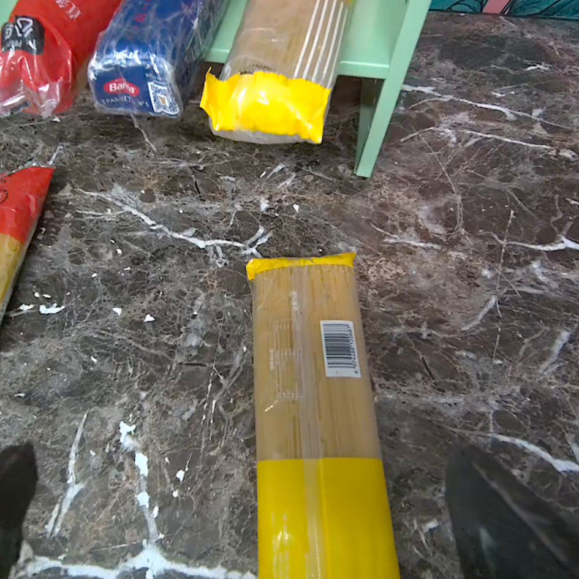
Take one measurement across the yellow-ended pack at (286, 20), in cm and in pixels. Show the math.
Physical size ≈ 7.0 cm
Edge pixels: (245, 10), (344, 34)
Size in pixels = sqrt((344 - 245)^2 + (34 - 10)^2) = 102 px
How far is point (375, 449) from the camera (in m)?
0.262
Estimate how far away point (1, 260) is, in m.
0.341
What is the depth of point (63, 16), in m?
0.278
